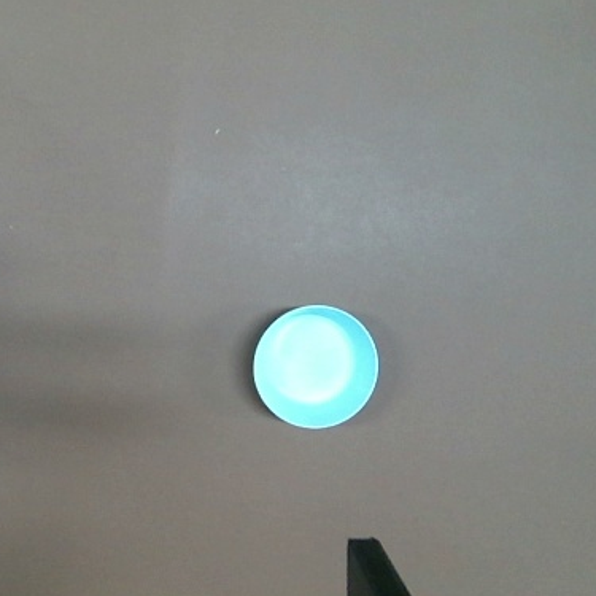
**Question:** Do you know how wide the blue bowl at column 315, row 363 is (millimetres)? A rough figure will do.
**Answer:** Approximately 121 mm

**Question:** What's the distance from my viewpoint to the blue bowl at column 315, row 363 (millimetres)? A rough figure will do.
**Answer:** Approximately 625 mm

